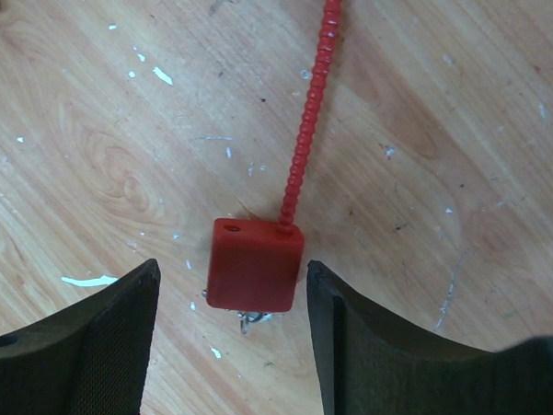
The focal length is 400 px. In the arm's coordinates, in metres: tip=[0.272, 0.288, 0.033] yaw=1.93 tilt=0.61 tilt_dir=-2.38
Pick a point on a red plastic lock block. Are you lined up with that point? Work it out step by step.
Red plastic lock block: pixel (255, 252)
Where the gripper would land, going straight down: (234, 270)
Error right in the image ≈ 0.009 m
Error up in the image ≈ 0.010 m
Image right, in the arm's axes = (cos(yaw), sin(yaw)) = (cos(1.93), sin(1.93)) = (-0.352, 0.936)
Image up, in the arm's axes = (-sin(yaw), cos(yaw)) = (-0.936, -0.352)
Move = error right × image right + error up × image up = 0.009 × (-0.352, 0.936) + 0.010 × (-0.936, -0.352) = (-0.013, 0.005) m
Target = tip + move = (0.272, 0.288) + (-0.013, 0.005) = (0.259, 0.293) m
Distance to move = √((-0.013)² + 0.005²) = 0.014 m
Lined up (within 0.02 m)? 0.014 < 0.02, so yes
